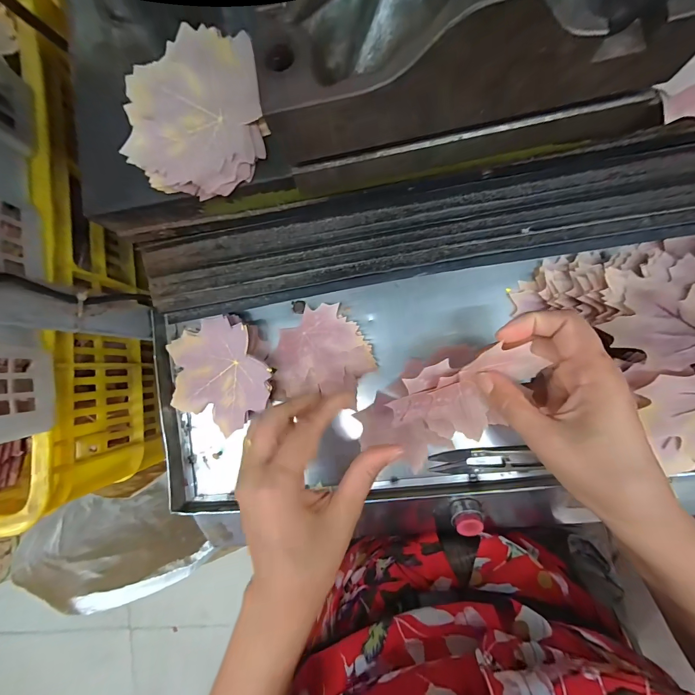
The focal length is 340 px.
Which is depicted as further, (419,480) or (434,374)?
(419,480)

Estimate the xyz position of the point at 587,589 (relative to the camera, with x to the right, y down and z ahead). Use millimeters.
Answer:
(223, 225, 316)

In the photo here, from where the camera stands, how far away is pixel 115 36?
0.229 meters

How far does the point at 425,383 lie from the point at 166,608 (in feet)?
5.237

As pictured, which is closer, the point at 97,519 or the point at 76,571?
the point at 76,571

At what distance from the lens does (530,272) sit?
301mm

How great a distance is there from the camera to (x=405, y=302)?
0.311m

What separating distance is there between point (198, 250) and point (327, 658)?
1.085 feet

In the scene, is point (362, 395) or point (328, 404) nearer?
point (328, 404)

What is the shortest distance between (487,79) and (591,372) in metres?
0.154

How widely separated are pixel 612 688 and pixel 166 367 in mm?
368

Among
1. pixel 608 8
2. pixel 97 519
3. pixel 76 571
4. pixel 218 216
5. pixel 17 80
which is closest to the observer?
pixel 608 8

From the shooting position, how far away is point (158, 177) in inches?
8.27

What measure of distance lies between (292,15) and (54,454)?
0.358 m

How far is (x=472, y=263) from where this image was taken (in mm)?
267

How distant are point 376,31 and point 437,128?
0.046m

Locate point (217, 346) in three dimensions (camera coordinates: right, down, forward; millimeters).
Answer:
(-113, -1, 295)

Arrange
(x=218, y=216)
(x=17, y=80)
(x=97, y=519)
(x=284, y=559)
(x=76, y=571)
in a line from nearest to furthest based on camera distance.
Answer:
(x=284, y=559)
(x=218, y=216)
(x=17, y=80)
(x=76, y=571)
(x=97, y=519)

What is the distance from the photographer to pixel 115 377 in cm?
37.1

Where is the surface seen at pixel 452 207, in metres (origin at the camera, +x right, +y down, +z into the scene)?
(0.077, -0.102, 0.248)

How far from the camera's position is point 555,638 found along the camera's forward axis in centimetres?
23.1

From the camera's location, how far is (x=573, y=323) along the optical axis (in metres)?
0.199

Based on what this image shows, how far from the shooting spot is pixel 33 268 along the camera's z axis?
274mm
